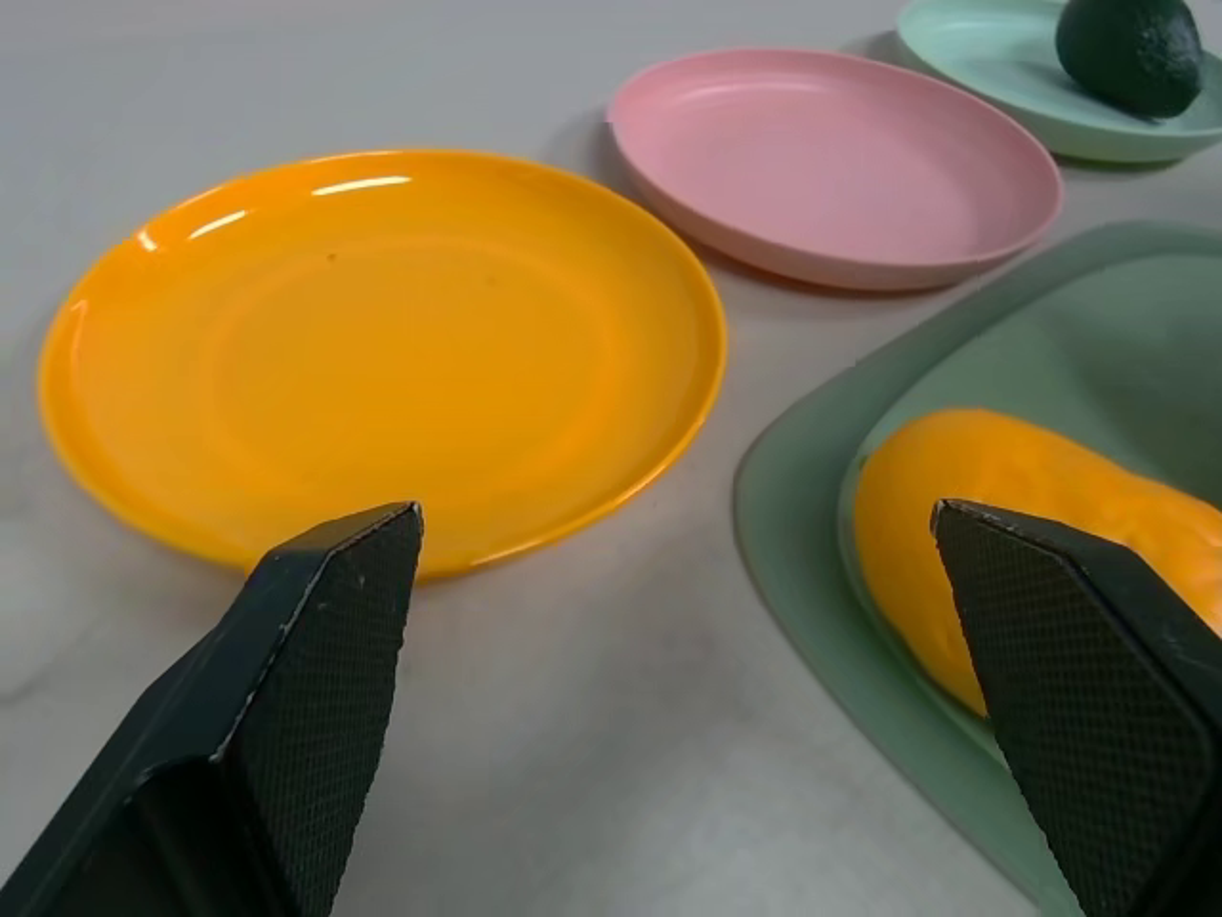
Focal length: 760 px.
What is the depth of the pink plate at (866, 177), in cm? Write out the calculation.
Physical span ≈ 18.8 cm
Endpoints: (609, 113), (1050, 223)
Apparent span = sqrt((1050 - 609)^2 + (223 - 113)^2) = 455 px
Depth = focal length * physical span / apparent span = 760 * 18.8 / 455 = 31.4 cm
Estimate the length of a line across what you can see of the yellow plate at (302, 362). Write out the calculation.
Physical span ≈ 19.3 cm
Endpoints: (42, 362), (722, 362)
Apparent span = 722 - 42 = 680 px
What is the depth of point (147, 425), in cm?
20.9
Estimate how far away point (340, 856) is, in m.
0.074
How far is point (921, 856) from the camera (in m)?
0.154
